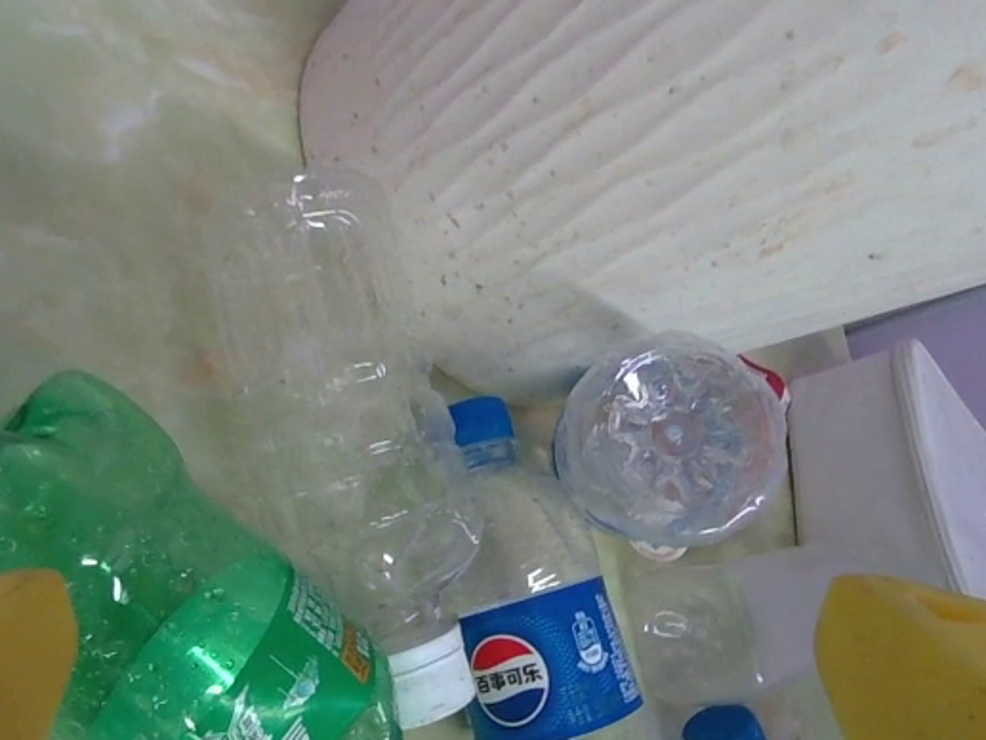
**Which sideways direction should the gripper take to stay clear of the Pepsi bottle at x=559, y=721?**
left

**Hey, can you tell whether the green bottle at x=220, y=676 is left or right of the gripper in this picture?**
left

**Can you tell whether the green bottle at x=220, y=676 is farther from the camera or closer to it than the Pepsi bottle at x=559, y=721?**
closer

